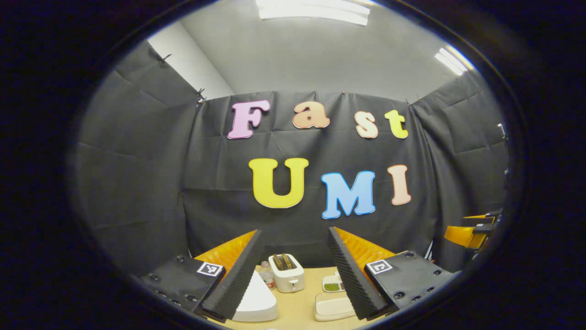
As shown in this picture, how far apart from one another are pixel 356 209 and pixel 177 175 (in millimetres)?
1247

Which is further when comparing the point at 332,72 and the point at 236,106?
the point at 332,72

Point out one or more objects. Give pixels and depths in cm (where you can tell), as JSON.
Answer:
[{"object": "small divided dish", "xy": [331, 284]}, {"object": "white toaster", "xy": [286, 273], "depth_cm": 51.2}, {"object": "wooden table", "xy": [299, 305]}, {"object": "white rice cooker", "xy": [256, 300]}, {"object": "small bottle", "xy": [266, 274]}]

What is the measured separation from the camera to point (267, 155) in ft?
2.987

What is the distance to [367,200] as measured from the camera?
32.49 inches

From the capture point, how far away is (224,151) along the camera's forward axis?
0.923m

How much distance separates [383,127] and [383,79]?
1840 millimetres

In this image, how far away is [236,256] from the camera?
0.094 metres

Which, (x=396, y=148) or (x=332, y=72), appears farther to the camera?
(x=332, y=72)

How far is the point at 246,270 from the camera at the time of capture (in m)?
0.085

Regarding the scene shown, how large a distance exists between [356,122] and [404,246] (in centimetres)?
117.9

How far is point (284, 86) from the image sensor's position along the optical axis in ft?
8.310

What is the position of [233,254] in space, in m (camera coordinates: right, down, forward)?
(-0.051, 0.084, 0.096)

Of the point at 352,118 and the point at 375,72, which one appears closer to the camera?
the point at 352,118

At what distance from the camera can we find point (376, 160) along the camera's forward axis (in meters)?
0.885

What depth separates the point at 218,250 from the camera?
98 millimetres

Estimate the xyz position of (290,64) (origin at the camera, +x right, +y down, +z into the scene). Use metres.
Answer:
(-0.039, -1.996, 1.950)

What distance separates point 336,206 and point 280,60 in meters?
2.587
